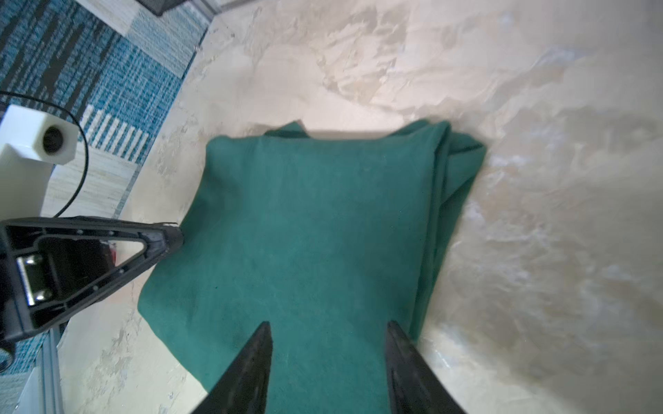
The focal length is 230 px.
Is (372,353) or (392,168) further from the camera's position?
(392,168)

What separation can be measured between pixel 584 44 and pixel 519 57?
3.0 centimetres

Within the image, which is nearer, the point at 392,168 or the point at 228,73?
the point at 392,168

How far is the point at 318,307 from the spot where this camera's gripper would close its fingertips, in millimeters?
69

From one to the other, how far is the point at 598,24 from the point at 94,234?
1.118 feet

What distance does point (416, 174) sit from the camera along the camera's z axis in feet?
0.498

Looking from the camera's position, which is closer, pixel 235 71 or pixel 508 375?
pixel 508 375

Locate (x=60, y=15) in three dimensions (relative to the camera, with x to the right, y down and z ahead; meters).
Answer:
(-0.453, -0.300, 0.394)

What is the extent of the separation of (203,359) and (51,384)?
0.473 metres

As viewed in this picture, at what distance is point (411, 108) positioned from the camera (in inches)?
7.39

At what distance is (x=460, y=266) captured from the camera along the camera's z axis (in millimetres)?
141

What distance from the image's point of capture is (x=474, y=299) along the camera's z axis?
0.437 feet

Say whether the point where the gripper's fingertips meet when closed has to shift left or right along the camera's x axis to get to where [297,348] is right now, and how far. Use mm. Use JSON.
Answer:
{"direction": "left", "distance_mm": 20}

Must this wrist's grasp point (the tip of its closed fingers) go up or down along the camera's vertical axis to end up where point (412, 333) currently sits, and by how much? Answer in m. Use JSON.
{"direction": "down", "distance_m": 0.022}

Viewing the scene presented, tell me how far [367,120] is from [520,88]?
10.6 cm

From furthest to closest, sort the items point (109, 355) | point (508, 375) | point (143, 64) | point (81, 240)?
point (143, 64) > point (109, 355) > point (81, 240) > point (508, 375)

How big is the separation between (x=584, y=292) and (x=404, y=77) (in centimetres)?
17.6

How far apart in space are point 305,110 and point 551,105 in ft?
0.656

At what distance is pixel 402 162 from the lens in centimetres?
15.8

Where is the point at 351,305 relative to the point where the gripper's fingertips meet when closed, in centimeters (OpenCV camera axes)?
(1.7, 1.2, 5.9)

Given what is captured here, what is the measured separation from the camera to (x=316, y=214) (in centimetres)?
17.9

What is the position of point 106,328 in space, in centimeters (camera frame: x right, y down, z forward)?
(-34.5, 18.2, 36.3)

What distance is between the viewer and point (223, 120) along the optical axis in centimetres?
35.1

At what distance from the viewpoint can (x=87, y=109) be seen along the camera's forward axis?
44.8cm

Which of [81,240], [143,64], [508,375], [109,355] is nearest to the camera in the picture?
[508,375]

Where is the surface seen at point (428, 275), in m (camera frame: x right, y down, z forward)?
(0.061, 0.041, 0.141)

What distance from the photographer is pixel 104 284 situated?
0.518 ft
